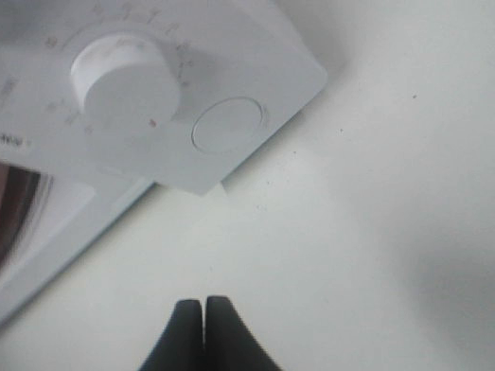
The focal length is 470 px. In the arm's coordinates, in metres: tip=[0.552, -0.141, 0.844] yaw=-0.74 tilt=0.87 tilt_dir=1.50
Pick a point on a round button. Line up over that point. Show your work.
Round button: at (229, 126)
Where the gripper would land: (337, 340)
Error right in the image: about -0.031 m
Error up in the image: about 0.098 m
Image right, in the arm's axes = (cos(yaw), sin(yaw)) = (cos(-0.74), sin(-0.74)) = (0.738, -0.674)
Image up, in the arm's axes = (-sin(yaw), cos(yaw)) = (0.674, 0.738)
Move = error right * image right + error up * image up = -0.031 * (0.738, -0.674) + 0.098 * (0.674, 0.738) = (0.043, 0.093) m
Goal = tip + move = (0.552, -0.141) + (0.043, 0.093) = (0.595, -0.048) m
Length of the move = sqrt(0.043^2 + 0.093^2) = 0.102 m
Lined up already (within 0.02 m)? 0.102 >= 0.02, so no
